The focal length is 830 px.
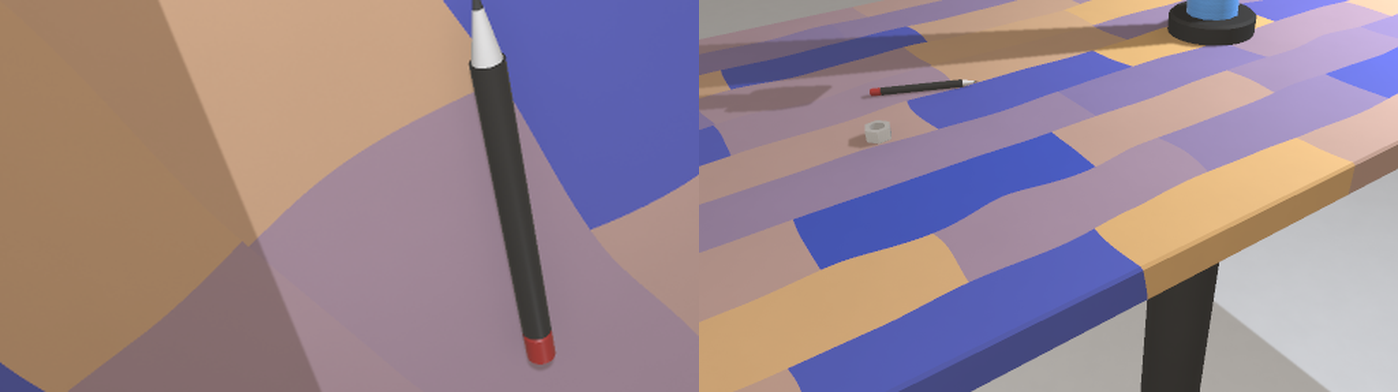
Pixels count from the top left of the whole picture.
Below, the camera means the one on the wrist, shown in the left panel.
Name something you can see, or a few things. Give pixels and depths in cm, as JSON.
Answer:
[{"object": "pen", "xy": [509, 183], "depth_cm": 17.0}]

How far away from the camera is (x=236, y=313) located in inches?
7.40

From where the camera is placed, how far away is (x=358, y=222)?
0.18 m

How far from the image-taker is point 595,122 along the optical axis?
0.566 feet

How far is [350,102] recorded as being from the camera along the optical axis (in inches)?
6.42

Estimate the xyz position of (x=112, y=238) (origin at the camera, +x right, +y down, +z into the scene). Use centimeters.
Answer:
(-4.9, 0.9, 17.3)

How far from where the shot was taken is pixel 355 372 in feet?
0.66

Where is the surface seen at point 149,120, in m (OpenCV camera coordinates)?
(-0.038, -0.014, 0.160)

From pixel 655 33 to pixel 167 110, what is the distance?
0.10 m

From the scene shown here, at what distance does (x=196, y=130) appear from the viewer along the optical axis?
0.533ft

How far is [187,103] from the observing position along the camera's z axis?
0.16 meters

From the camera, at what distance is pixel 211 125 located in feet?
0.53
